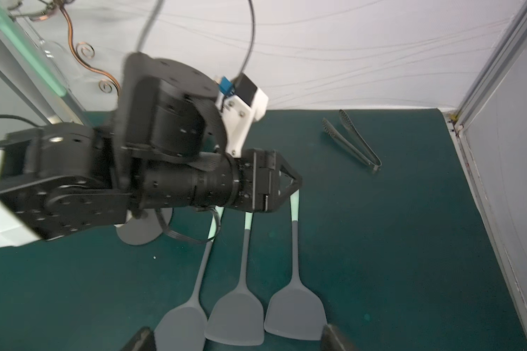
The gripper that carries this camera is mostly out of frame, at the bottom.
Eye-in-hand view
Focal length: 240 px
### my fingertips and the mint-handled grey silicone spatula at pixel (x=237, y=316), less than 500 mm apart? Answer yes or no.
yes

